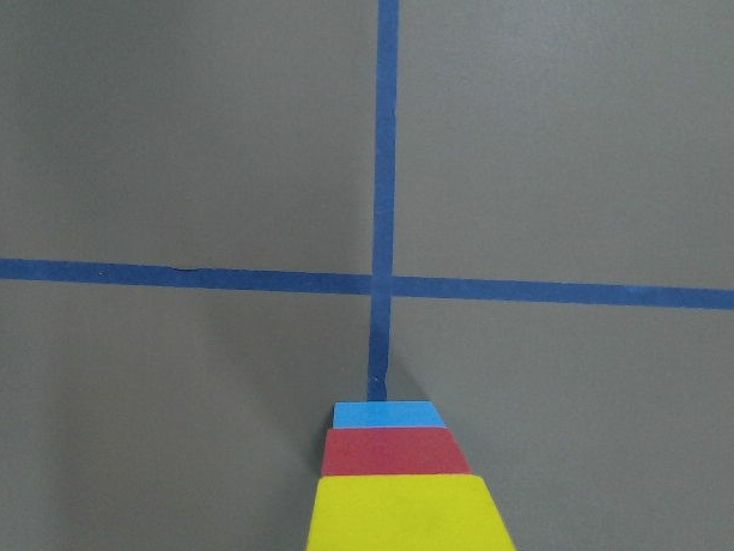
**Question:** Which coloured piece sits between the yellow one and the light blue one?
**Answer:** The red one

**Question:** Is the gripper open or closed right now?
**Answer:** Can't tell, no jaws clearly visible

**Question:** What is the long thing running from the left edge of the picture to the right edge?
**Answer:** A strip of tape

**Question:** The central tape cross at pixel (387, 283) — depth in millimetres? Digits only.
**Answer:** 276

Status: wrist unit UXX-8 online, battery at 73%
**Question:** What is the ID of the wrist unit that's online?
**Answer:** UXX-8

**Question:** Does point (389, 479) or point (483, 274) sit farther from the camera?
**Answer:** point (483, 274)

